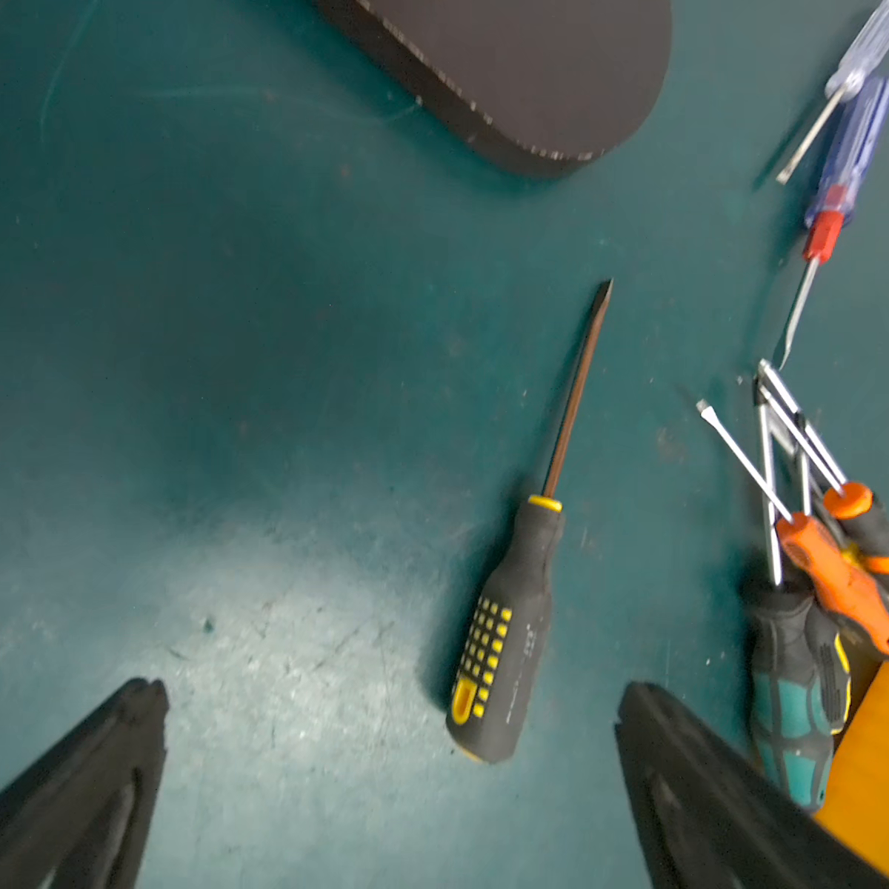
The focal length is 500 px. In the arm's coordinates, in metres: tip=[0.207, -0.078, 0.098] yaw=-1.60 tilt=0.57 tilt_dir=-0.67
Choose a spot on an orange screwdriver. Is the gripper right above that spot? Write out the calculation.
Orange screwdriver: at (853, 597)
Where the gripper would land: (304, 576)
Error right in the image: about 0.258 m
Error up in the image: about -0.028 m
Image right, in the arm's axes = (cos(yaw), sin(yaw)) = (cos(-1.60), sin(-1.60)) = (-0.029, -1.000)
Image up, in the arm's axes = (-sin(yaw), cos(yaw)) = (1.000, -0.029)
Move = error right * image right + error up * image up = 0.258 * (-0.029, -1.000) + (-0.028) * (1.000, -0.029) = (-0.035, -0.257) m
New position = tip + move = (0.207, -0.078) + (-0.035, -0.257) = (0.172, -0.335) m
Length of the move = sqrt((-0.035)^2 + (-0.257)^2) = 0.259 m
Lined up (within 0.02 m)? 0.259 >= 0.02, so no
